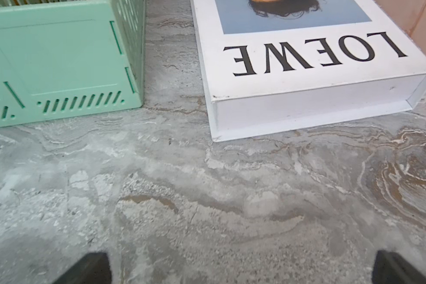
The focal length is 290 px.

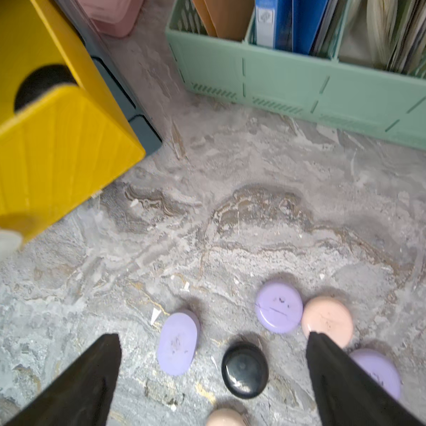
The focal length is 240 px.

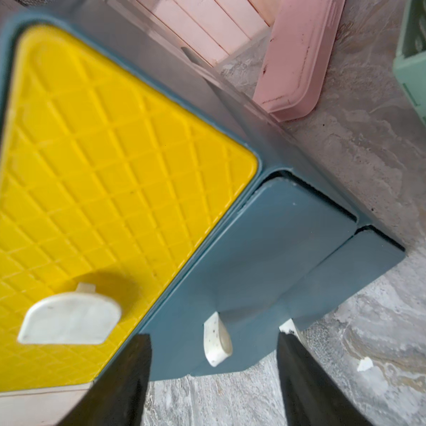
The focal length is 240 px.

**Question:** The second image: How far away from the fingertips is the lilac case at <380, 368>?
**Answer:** Approximately 22.1cm

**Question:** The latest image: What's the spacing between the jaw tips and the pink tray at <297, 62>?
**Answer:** Approximately 28.7cm

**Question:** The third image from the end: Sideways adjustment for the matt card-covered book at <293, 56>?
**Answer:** 3.7cm to the right

